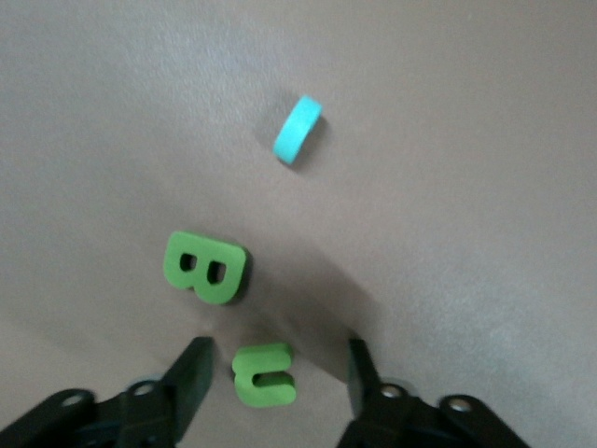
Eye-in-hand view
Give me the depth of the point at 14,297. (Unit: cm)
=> Around 14.9 cm.
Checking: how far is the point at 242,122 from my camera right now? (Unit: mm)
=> Around 143 mm.
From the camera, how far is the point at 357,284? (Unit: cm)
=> Around 14.9 cm.
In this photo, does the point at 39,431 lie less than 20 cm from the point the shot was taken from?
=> Yes.
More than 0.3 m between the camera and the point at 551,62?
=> No.
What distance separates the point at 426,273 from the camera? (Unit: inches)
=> Around 5.9 in.
